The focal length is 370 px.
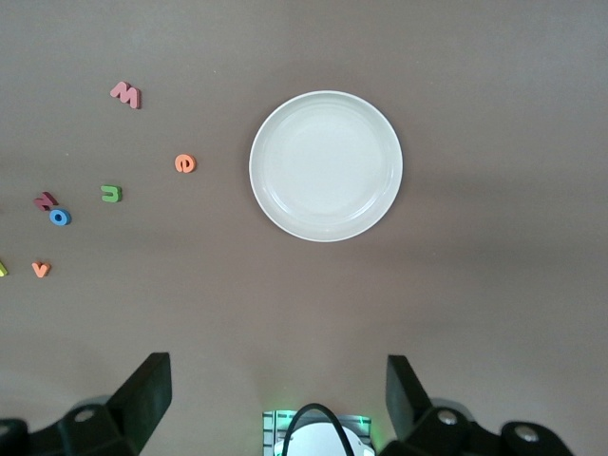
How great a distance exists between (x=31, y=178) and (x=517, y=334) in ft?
2.541

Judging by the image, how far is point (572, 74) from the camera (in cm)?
44.8

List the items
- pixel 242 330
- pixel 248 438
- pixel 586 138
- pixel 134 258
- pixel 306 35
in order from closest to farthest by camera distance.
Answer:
1. pixel 306 35
2. pixel 586 138
3. pixel 134 258
4. pixel 242 330
5. pixel 248 438

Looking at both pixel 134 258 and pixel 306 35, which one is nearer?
pixel 306 35

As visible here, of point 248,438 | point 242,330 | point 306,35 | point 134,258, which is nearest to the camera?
point 306,35

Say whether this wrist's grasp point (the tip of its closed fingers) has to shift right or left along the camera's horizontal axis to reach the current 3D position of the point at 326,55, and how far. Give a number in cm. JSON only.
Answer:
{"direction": "right", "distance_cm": 3.5}

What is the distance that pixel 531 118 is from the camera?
1.533ft

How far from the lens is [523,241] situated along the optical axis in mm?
527

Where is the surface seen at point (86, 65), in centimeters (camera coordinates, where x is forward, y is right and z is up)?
(46.6, -28.1, 21.1)

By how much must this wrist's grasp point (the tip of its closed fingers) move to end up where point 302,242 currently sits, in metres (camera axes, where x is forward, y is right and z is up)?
(0.379, 0.005, 0.040)

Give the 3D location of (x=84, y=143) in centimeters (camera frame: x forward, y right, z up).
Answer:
(50.3, -30.7, 11.8)

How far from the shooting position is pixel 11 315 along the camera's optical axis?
61.3 centimetres

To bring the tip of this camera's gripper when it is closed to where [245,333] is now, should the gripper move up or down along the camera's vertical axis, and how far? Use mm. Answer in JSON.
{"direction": "down", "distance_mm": 112}

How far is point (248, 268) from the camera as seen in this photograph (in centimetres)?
56.2

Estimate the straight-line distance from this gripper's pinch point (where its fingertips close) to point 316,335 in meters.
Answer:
0.453

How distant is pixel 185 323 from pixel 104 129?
1.047ft

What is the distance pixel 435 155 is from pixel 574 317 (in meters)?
0.351

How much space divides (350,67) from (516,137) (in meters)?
0.235

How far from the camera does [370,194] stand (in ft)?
1.650

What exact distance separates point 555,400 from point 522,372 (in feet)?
0.286

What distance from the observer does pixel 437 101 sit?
0.465 m

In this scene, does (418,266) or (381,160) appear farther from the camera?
(418,266)

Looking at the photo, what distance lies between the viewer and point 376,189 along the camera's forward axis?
19.61 inches

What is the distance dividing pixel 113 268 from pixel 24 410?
38.2 centimetres

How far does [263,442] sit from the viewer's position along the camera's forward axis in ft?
2.277

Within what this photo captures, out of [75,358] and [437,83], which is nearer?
[437,83]

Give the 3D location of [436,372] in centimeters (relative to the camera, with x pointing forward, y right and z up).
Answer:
(61.7, 22.0, -24.2)
